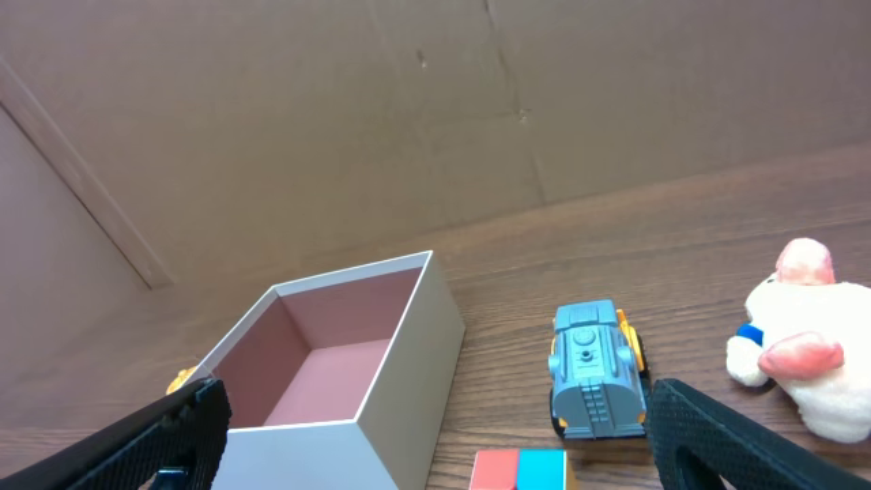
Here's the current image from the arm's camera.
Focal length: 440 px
To fit around the truck, the fingers should spread 4.8 cm.
End to end, the truck spans about 8.3 cm.
In this image, the depth of the plush animal is roughly 22.1 cm.
